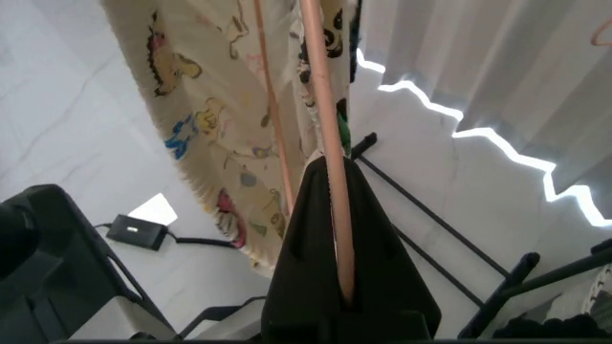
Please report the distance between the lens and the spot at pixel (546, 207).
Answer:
112.2 cm
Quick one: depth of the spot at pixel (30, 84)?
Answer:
166.6 cm
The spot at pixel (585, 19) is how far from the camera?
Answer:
82.1 cm
